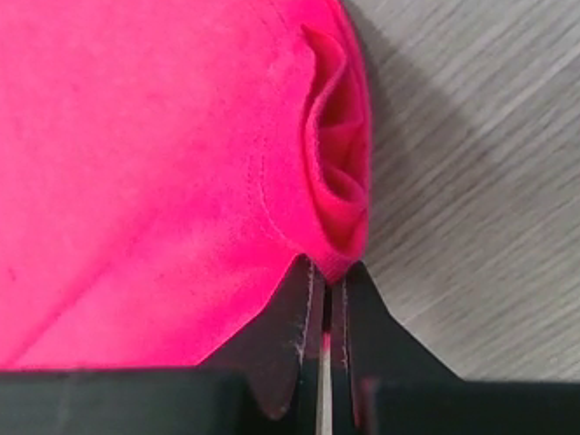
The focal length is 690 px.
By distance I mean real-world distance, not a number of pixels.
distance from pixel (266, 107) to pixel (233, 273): 0.054 metres.
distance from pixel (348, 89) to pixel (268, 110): 0.030 metres.
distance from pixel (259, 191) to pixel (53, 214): 0.105 metres.
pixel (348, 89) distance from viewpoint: 0.190 metres.
